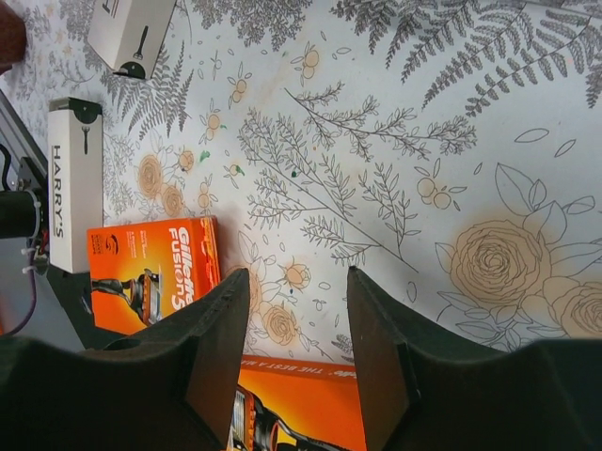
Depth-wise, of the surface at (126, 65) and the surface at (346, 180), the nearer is the surface at (346, 180).
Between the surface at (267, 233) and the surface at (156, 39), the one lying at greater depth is the surface at (156, 39).
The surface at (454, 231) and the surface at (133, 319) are 28 cm apart.
